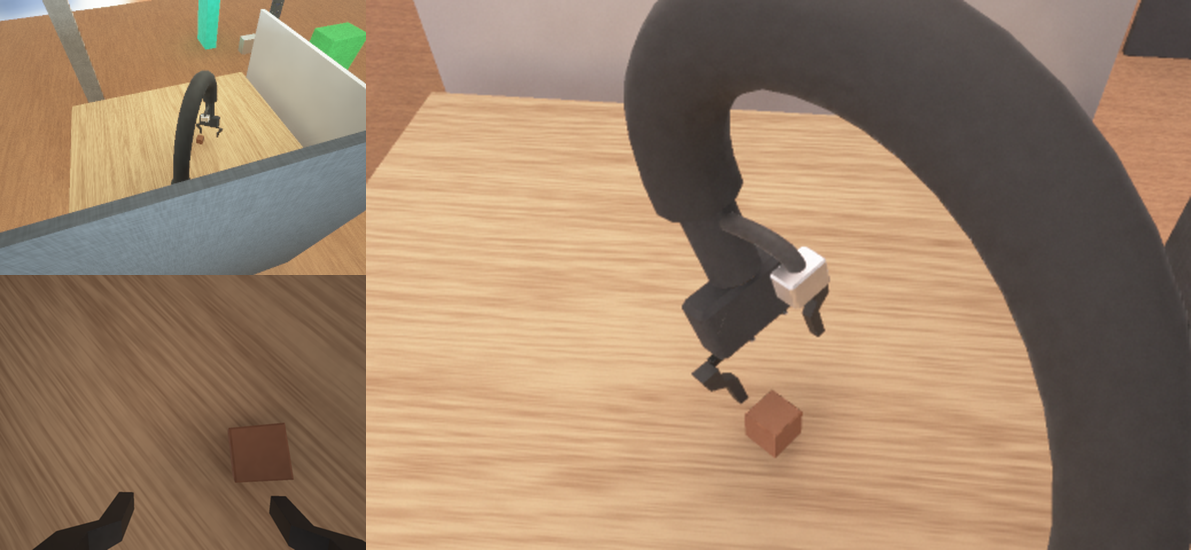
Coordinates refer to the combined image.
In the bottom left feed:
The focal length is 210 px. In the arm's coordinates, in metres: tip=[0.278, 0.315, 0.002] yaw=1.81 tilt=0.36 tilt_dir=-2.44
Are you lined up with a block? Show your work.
Block: pixel (259, 453)
Going straight down, the gripper lands at: (206, 488)
Error right in the image ≈ 0.034 m
Error up in the image ≈ 0.029 m
Image right, in the arm's axes = (cos(yaw), sin(yaw)) = (cos(1.81), sin(1.81)) = (-0.237, 0.972)
Image up, in the arm's axes = (-sin(yaw), cos(yaw)) = (-0.972, -0.237)
Move = error right × image right + error up × image up = 0.034 × (-0.237, 0.972) + 0.029 × (-0.972, -0.237) = (-0.036, 0.026) m
Target = tip + move = (0.278, 0.315) + (-0.036, 0.026) = (0.242, 0.341) m
Length of the move = √((-0.036)² + 0.026²) = 0.044 m
Lined up (within 0.02 m)? 0.044 ≥ 0.02, so no
